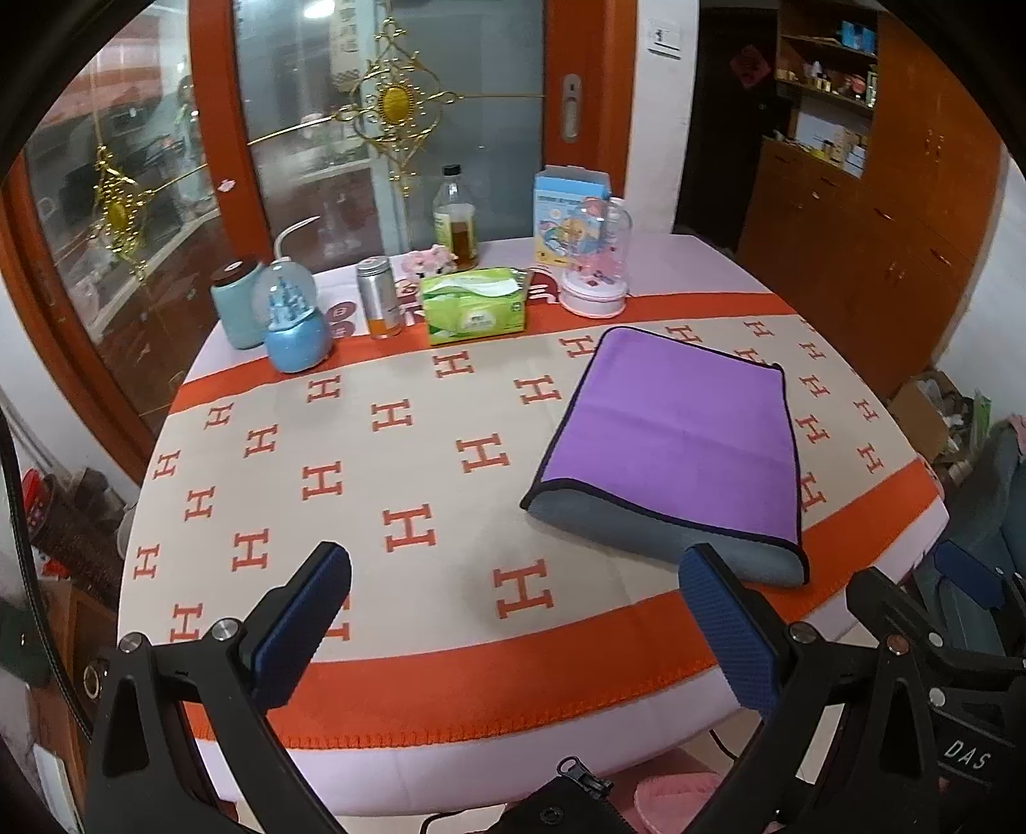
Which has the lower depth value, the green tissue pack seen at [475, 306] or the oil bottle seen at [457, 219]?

the green tissue pack

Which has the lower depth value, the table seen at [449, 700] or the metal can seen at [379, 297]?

the table

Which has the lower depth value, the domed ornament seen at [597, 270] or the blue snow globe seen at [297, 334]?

the blue snow globe

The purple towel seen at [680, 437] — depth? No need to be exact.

about 0.41 meters

